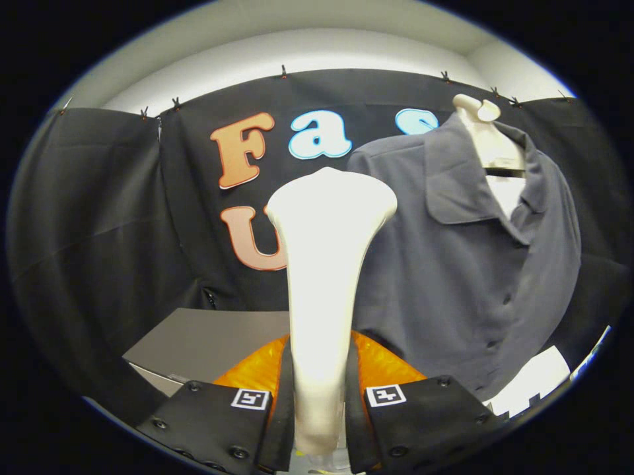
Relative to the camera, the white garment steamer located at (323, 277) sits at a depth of 4.4 inches.
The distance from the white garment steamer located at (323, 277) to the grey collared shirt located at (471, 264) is 8.3 inches.
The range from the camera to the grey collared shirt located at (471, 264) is 8.2 inches.
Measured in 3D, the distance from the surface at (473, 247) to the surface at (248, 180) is 32.4 inches.
